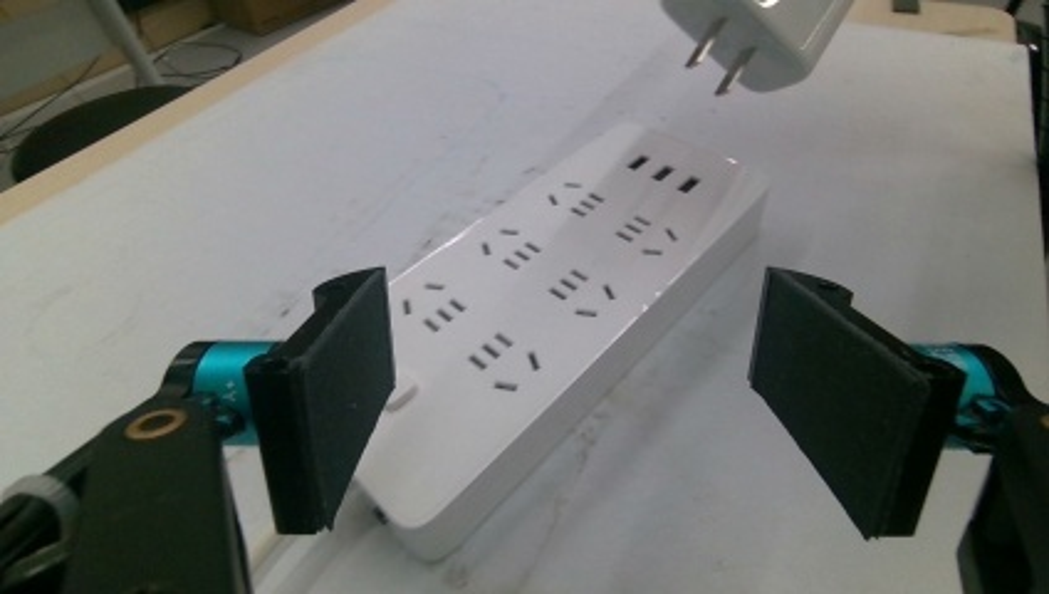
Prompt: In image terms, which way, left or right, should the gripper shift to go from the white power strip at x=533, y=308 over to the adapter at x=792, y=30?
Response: right

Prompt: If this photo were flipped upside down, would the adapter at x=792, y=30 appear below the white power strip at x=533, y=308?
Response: yes

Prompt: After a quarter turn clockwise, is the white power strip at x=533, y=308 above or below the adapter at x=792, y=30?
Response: above

